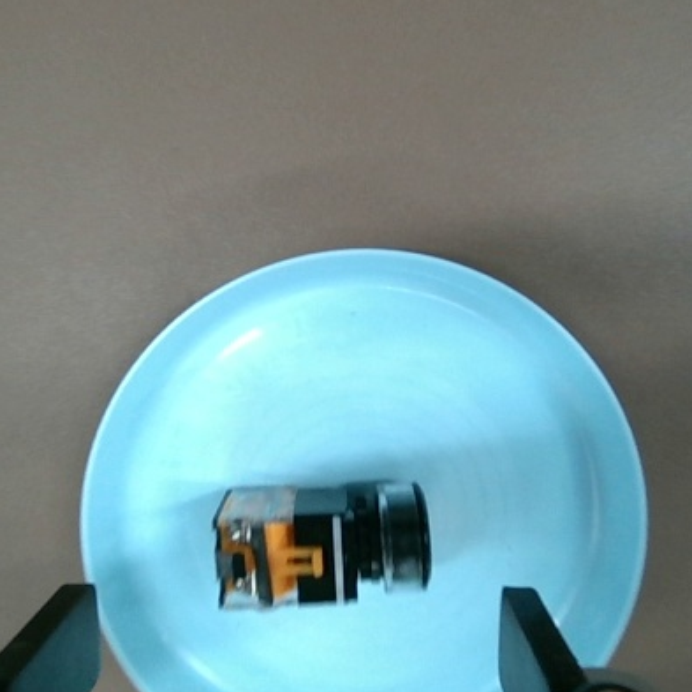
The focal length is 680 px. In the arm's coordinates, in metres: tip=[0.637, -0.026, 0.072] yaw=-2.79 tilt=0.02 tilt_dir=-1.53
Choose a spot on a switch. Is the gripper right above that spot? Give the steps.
Switch: at (319, 544)
Going straight down, the gripper lands at: (307, 562)
Offset right in the image ≈ 0.004 m
Offset up in the image ≈ 0.005 m
Image right, in the arm's axes = (cos(yaw), sin(yaw)) = (cos(-2.79), sin(-2.79)) = (-0.939, -0.344)
Image up, in the arm's axes = (-sin(yaw), cos(yaw)) = (0.344, -0.939)
Move = offset right × image right + offset up × image up = 0.004 × (-0.939, -0.344) + 0.005 × (0.344, -0.939) = (-0.002, -0.006) m
Goal = tip + move = (0.637, -0.026) + (-0.002, -0.006) = (0.635, -0.032) m
Length of the move = √((-0.002)² + (-0.006)²) = 0.006 m
Lined up (within 0.02 m)? 0.006 < 0.02, so yes
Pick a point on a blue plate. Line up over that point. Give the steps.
Blue plate: at (511, 379)
Going straight down, the gripper lands at: (307, 562)
Offset right in the image ≈ 0.068 m
Offset up in the image ≈ 0.052 m
Image right, in the arm's axes = (cos(yaw), sin(yaw)) = (cos(-2.79), sin(-2.79)) = (-0.939, -0.344)
Image up, in the arm's axes = (-sin(yaw), cos(yaw)) = (0.344, -0.939)
Move = offset right × image right + offset up × image up = 0.068 × (-0.939, -0.344) + 0.052 × (0.344, -0.939) = (-0.046, -0.072) m
Goal = tip + move = (0.637, -0.026) + (-0.046, -0.072) = (0.591, -0.098) m
Length of the move = √((-0.046)² + (-0.072)²) = 0.085 m
Lined up before moving (within 0.02 m)? 0.085 ≥ 0.02, so no
